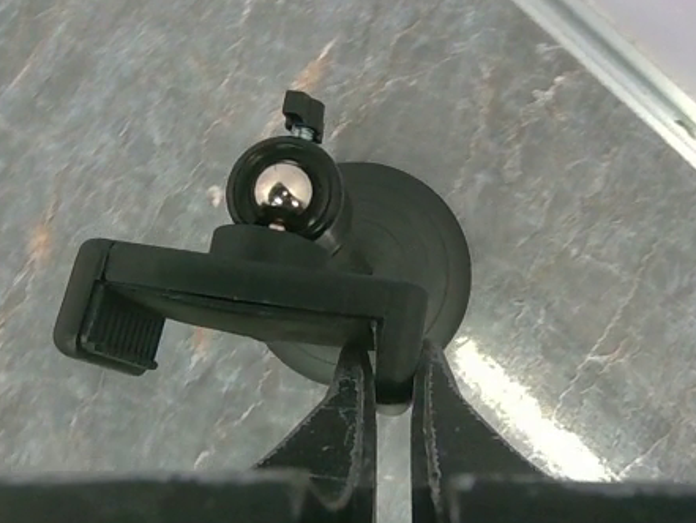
1. Please report the distance between the lens and the spot at [668, 315]. Answer in metres.
0.295 meters
2. In this picture, how far from the camera is the spot at [565, 454]? Answer in metres.
0.293 meters
3. Camera-to-spot at [70, 289] range? Answer in metres.
0.130 meters
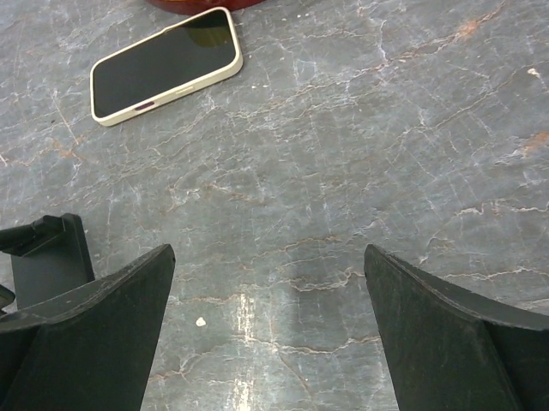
4. Please report the distance between the lens and the spot at [487, 362]. Answer in metres.
0.065 meters
5. In this picture, how far from the camera is the spot at [292, 241]? Answer in metres.
0.239 meters
6. Camera-to-spot at [213, 334] range? Answer in metres.
0.235 meters
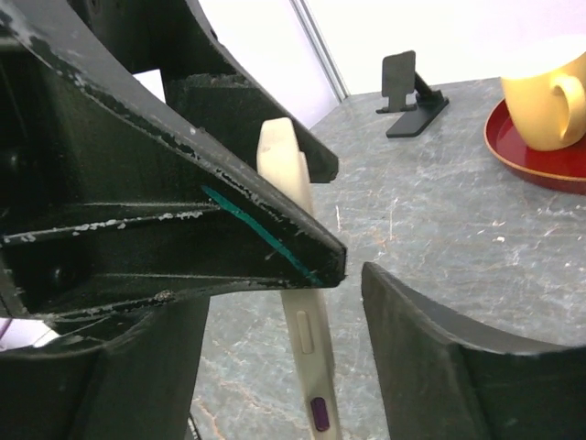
7. Please report the distance between the lens and the spot at [441, 218]. Answer in metres.
0.430 meters
8. In this picture, how far from the camera is the spot at [476, 62]? Answer in metres.
0.674 meters
9. Camera-to-spot at [528, 178] range? Answer in metres.
0.392 meters
